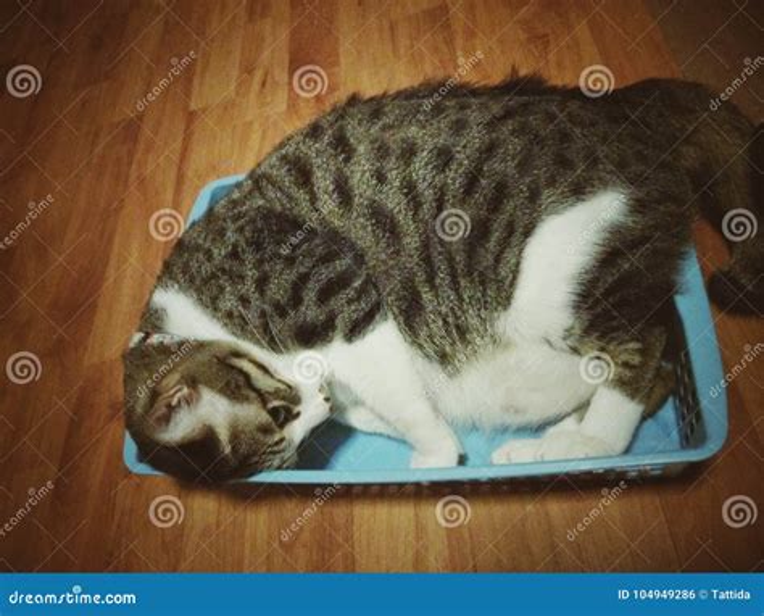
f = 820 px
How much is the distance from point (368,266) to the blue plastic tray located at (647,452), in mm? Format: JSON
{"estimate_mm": 196}

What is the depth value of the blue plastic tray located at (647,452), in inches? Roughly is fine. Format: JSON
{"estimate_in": 19}

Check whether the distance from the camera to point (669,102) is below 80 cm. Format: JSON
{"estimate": true}

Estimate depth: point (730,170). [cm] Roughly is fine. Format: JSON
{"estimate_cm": 44}

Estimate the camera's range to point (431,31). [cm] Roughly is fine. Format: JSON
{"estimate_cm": 65}

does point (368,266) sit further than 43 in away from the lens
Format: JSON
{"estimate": false}

